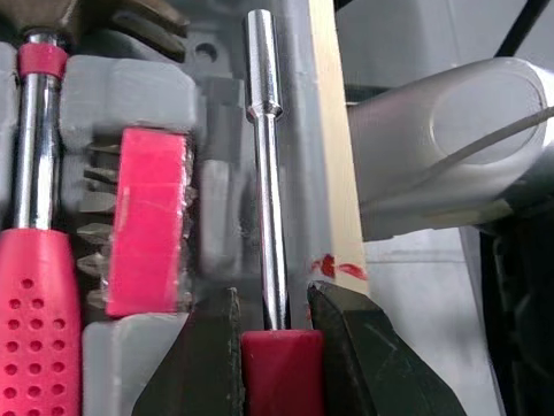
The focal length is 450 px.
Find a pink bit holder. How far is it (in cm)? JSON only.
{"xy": [148, 221], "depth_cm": 10.7}
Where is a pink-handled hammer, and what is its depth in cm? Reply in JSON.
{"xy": [37, 325], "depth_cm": 9.8}
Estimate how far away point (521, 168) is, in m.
0.229
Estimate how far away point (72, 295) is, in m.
0.102
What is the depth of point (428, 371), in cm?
6.8
